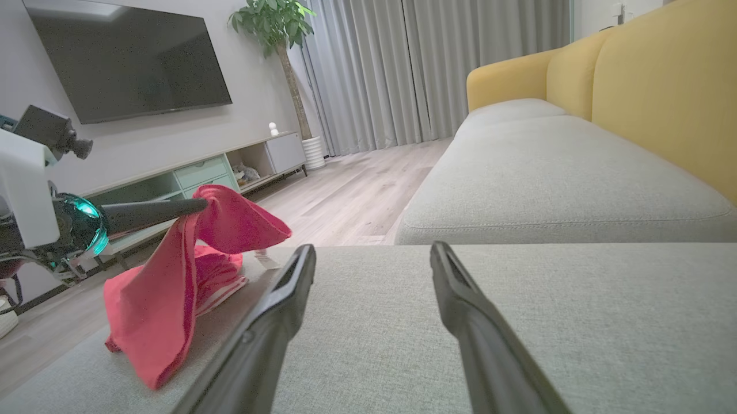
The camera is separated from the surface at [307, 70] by 3.73 m.
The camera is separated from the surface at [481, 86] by 2.42 m.
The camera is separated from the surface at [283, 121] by 3.34 m.
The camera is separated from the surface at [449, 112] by 3.37 m.
